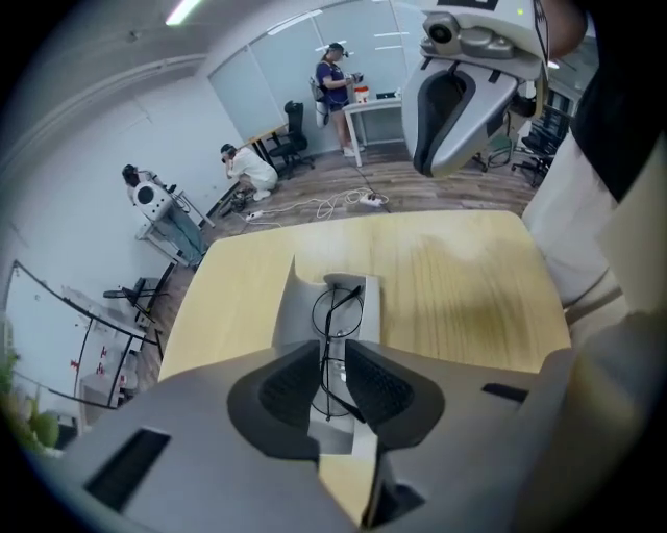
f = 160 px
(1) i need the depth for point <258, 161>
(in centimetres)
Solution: Roughly 184.5 cm from the viewpoint.
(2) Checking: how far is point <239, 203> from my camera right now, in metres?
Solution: Close to 2.122 m.
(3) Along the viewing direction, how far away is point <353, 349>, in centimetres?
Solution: Close to 8.9 cm.
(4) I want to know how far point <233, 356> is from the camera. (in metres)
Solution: 0.172 m or so.
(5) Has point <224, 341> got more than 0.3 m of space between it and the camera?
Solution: no
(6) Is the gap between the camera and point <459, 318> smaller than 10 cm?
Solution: no
